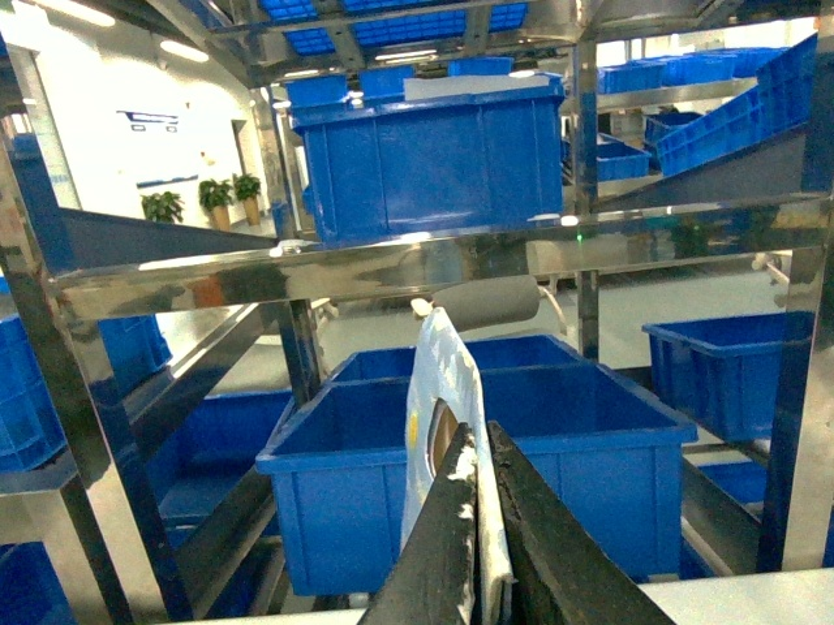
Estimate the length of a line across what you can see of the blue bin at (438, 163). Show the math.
Physical size ≈ 32.3 cm
Edges: (311, 180), (558, 149)
Size in pixels = √((558 − 311)² + (180 − 149)²) = 249 px
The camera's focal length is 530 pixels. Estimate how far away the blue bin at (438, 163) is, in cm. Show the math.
Distance from the camera = focal length × physical size ÷ size in pixels = 530 × 32.3 ÷ 249 = 68.8 cm
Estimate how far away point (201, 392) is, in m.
0.788
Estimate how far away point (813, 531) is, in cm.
49.4
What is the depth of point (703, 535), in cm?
70.1
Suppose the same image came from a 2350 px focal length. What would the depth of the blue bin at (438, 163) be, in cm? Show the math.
Distance from the camera = focal length × physical size ÷ size in pixels = 2350 × 32.3 ÷ 249 = 304.8 cm
